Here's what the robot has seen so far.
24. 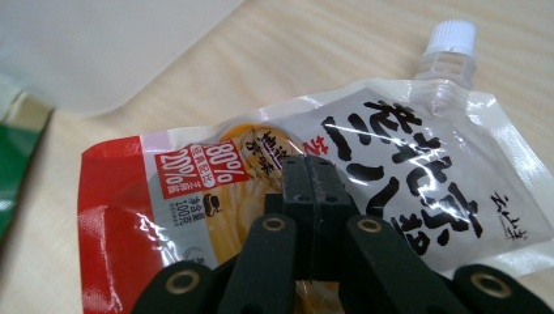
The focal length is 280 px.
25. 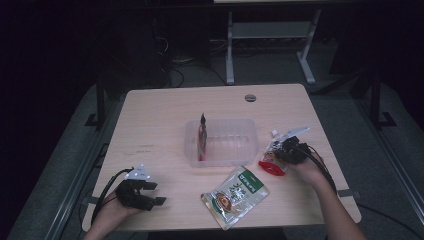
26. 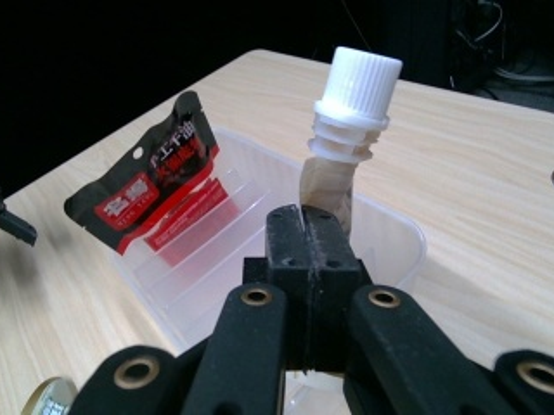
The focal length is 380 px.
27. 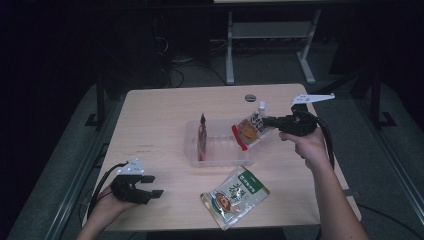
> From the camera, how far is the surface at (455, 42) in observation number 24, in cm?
12.8 centimeters
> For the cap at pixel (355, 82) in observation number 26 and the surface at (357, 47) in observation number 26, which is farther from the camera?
the surface at (357, 47) in observation number 26
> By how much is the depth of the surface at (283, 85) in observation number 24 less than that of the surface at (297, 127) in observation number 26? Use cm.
33.7 centimeters
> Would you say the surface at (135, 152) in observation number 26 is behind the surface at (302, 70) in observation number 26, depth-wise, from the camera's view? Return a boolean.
false
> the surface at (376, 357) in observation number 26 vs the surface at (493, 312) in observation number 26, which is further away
the surface at (493, 312) in observation number 26
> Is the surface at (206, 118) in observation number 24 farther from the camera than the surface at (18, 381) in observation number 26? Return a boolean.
false
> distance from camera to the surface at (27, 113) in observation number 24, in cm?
12.1 centimeters
